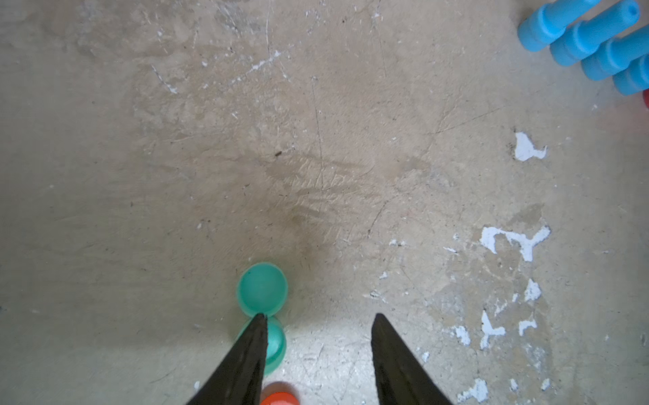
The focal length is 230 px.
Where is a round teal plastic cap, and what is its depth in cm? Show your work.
Location: (262, 289)
Endpoints: (236, 289), (287, 288)
Span in the image = √((287 - 236)² + (289 - 288)²) = 51 px
Real span ≈ 2.6 cm
Distance = focal length × real span / span in the image = 230 × 2.6 / 51 = 11.7 cm
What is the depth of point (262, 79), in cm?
13.7
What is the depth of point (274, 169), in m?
0.134
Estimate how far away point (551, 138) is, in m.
0.178
